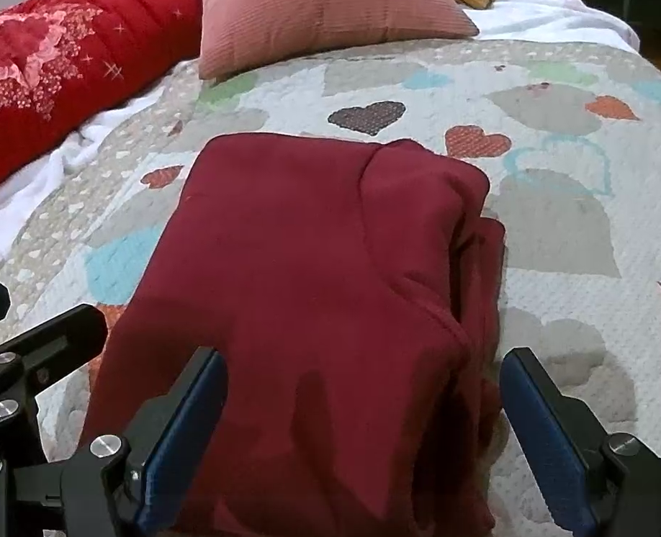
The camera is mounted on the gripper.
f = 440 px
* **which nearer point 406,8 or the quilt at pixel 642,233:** quilt at pixel 642,233
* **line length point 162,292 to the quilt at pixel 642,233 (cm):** 31.5
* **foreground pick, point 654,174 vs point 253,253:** point 253,253
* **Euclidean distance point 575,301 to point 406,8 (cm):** 50.9
